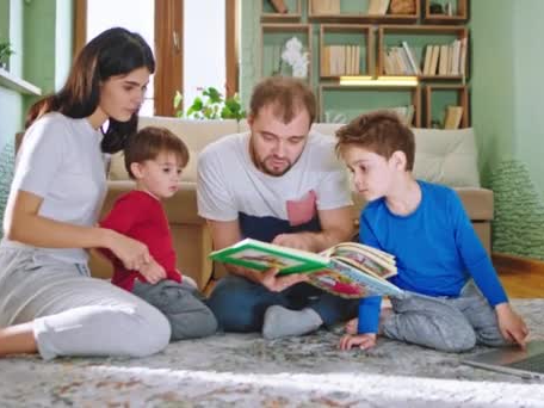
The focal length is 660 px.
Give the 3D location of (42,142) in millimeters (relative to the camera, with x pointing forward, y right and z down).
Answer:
(1468, -500, -134)

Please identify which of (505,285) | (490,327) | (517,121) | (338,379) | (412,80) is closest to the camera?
(338,379)

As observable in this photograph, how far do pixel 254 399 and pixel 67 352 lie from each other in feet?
1.53

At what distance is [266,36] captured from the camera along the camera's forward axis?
4866mm

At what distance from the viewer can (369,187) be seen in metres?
1.54

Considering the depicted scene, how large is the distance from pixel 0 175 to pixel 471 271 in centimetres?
340

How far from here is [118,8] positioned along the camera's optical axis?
5.32m

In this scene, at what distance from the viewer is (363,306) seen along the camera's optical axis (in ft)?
5.20

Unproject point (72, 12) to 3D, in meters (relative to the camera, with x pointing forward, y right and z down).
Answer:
(5.29, -1.57, -1.51)

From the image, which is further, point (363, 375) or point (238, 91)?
point (238, 91)

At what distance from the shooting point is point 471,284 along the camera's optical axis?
163 centimetres

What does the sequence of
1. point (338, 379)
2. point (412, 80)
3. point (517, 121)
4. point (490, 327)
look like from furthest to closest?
point (412, 80) > point (517, 121) > point (490, 327) > point (338, 379)

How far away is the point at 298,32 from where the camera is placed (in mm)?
4840

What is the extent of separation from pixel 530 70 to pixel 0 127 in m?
3.16

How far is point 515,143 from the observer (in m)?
3.71

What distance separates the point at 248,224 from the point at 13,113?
10.5 feet

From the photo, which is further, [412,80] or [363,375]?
[412,80]

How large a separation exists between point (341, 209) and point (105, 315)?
2.33ft

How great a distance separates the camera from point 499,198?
156 inches

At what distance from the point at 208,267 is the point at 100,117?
140cm

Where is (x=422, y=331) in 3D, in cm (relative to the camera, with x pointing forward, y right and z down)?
(154, 35, 30)

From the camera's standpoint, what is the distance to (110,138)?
5.55 feet

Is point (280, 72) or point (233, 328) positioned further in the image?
point (280, 72)
